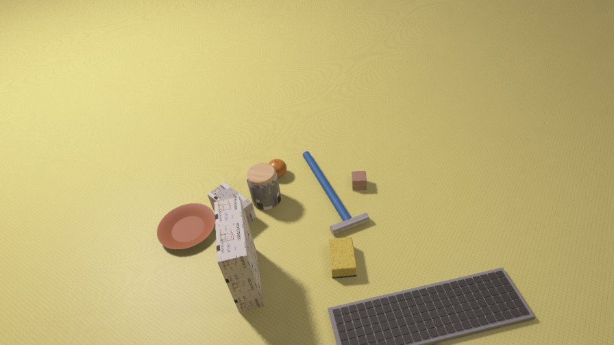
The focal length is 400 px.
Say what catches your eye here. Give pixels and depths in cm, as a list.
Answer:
- keyboard [432, 312]: 88.5 cm
- sponge [342, 257]: 98.2 cm
- block [359, 181]: 116.7 cm
- box [237, 254]: 81.0 cm

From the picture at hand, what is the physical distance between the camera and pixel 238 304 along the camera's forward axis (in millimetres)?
923

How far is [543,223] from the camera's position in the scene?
105.0 centimetres

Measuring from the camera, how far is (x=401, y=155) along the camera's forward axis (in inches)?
50.90

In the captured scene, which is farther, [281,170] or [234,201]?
[281,170]

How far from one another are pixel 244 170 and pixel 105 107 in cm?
78.8

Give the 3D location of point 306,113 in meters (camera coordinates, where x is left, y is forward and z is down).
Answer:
(0.001, 1.510, -0.226)

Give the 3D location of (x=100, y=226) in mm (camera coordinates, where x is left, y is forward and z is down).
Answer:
(617, 1183, 163)

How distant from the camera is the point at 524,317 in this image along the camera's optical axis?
86.2 centimetres

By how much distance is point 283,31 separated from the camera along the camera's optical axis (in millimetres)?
2053

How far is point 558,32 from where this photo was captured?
1789 millimetres

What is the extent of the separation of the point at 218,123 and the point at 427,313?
3.300ft

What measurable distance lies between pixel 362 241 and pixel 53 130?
131.9 cm

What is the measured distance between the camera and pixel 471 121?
4.547ft

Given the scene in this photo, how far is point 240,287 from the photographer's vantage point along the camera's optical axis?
87.6 cm

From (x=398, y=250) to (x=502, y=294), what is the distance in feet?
0.84

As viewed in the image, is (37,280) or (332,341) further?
(37,280)

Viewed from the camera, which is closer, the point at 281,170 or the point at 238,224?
the point at 238,224
